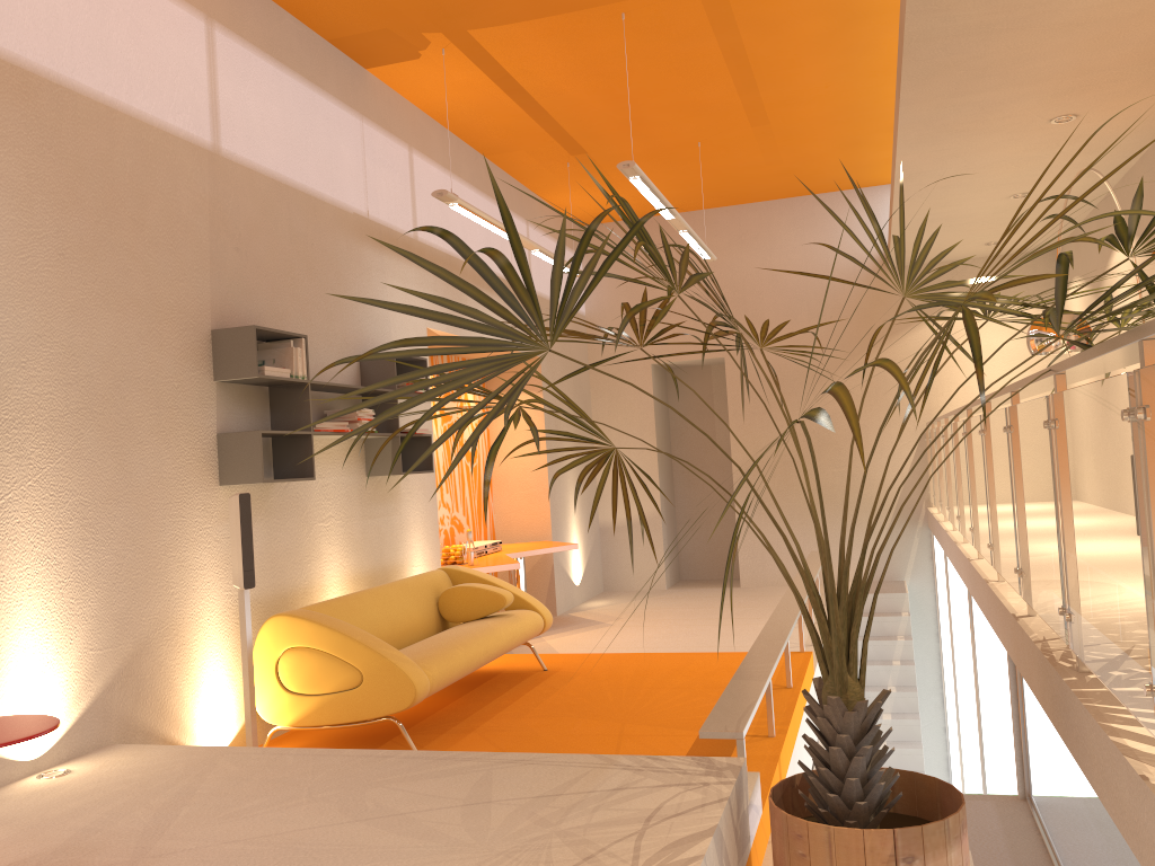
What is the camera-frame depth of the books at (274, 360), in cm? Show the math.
Edge pixels: (257, 361), (294, 361)
Actual span parallel to the image plane ≈ 20.1 cm
Span in the image = 294 - 257 = 37 px
Focal length ≈ 1000 px
Distance from the camera = focal length · actual span / span in the image = 1000 · 20.1 / 37 = 543.2 cm
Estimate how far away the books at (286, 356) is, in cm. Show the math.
Edge pixels: (260, 358), (306, 358)
Actual span parallel to the image plane ≈ 25.2 cm
Span in the image = 306 - 260 = 46 px
Distance from the camera = focal length · actual span / span in the image = 1000 · 25.2 / 46 = 547.8 cm
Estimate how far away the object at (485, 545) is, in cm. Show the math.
Edge pixels: (472, 545), (502, 545)
Actual span parallel to the image plane ≈ 26.9 cm
Span in the image = 502 - 472 = 30 px
Distance from the camera = focal length · actual span / span in the image = 1000 · 26.9 / 30 = 896.7 cm
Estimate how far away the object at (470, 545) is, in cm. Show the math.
Edge pixels: (470, 529), (471, 566)
Actual span parallel to the image plane ≈ 29.2 cm
Span in the image = √((471 - 470)² + (566 - 529)²) = 37 px
Distance from the camera = focal length · actual span / span in the image = 1000 · 29.2 / 37 = 789.2 cm
